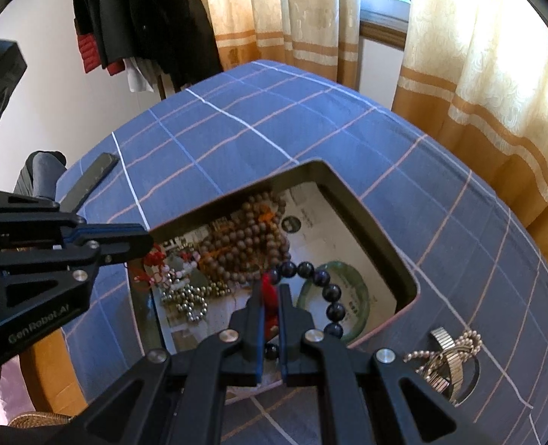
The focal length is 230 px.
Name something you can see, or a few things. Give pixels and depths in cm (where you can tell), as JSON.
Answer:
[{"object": "black tray", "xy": [373, 220], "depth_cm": 16.7}, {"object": "silvery ball chain", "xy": [188, 299]}, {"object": "green bangle", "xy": [351, 288]}]

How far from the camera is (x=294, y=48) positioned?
0.61 metres

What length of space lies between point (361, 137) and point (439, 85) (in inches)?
18.50

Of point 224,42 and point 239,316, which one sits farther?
point 224,42

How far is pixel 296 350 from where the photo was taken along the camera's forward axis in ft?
0.24

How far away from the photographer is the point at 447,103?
1.501ft

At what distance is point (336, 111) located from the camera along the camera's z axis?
0.32 meters

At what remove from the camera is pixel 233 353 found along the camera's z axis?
0.237 feet

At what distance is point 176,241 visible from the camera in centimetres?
20.9

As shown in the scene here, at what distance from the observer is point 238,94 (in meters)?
0.38

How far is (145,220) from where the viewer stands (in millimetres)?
242

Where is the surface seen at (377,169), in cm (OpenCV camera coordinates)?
(12.3, -6.4, 25.2)

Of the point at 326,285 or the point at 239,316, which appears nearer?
the point at 239,316

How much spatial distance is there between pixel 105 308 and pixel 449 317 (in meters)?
0.35

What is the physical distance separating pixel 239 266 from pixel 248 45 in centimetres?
103.4

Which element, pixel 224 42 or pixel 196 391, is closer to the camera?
pixel 196 391

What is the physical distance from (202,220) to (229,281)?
61mm

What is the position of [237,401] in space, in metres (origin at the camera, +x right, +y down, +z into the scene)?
(-0.028, 0.142, 0.142)
